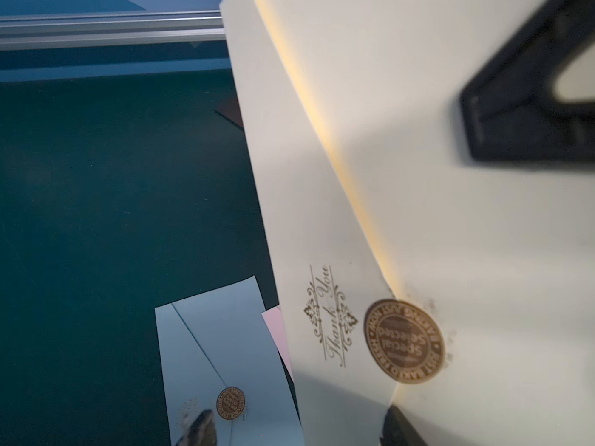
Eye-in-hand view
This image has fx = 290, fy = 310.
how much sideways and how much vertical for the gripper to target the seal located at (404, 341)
The in-plane displacement between the gripper axis and the seal located at (404, 341) amounts to 1.2 in right and 1.2 in up.
